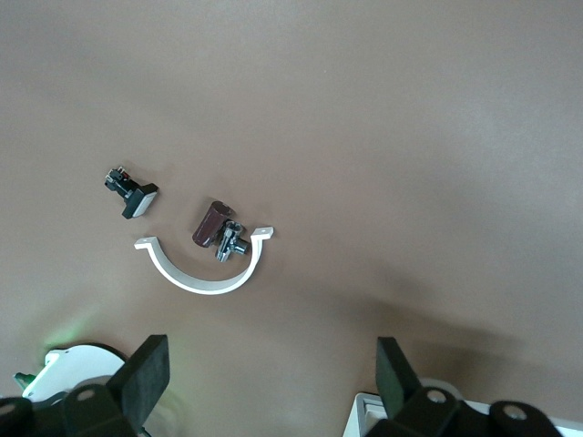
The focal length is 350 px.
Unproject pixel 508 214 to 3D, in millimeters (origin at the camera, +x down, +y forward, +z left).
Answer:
(-10, 445, -272)

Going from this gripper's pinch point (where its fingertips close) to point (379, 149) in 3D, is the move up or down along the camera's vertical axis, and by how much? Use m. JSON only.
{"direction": "up", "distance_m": 0.151}

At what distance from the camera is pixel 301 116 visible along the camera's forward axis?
16.69 inches

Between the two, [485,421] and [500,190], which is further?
[500,190]

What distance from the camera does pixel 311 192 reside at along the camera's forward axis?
1.510 feet

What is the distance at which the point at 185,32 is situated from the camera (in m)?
0.40

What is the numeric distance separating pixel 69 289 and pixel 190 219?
0.26 metres

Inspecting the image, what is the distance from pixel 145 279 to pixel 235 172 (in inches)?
9.21

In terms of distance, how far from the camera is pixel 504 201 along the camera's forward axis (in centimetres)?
43.9

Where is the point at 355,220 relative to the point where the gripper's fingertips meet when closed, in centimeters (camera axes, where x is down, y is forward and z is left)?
(-6.4, 30.5, -9.2)

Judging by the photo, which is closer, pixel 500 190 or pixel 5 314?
pixel 500 190

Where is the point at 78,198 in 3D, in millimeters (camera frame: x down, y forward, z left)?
(-33, 501, 308)

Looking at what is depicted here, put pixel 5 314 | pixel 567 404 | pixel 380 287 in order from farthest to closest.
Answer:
pixel 5 314, pixel 567 404, pixel 380 287

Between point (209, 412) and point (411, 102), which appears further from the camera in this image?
point (209, 412)

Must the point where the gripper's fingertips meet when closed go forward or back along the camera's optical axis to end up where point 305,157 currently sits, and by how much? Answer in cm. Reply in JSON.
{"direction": "forward", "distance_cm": 27.9}

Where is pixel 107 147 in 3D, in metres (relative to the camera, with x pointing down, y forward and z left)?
(-0.100, 0.465, 0.247)

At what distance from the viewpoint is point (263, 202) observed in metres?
0.47

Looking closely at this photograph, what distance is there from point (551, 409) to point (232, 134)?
0.65m

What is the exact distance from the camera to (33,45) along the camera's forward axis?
0.42m

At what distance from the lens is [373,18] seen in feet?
1.23

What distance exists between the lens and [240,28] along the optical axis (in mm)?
393

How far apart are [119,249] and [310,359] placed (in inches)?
13.53

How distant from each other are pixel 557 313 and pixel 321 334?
337 millimetres

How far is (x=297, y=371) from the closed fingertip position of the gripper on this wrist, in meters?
0.46

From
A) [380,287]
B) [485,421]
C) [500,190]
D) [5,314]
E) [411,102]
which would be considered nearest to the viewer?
[485,421]

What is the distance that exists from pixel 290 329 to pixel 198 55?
40.3 centimetres

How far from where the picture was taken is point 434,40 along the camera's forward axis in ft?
1.24
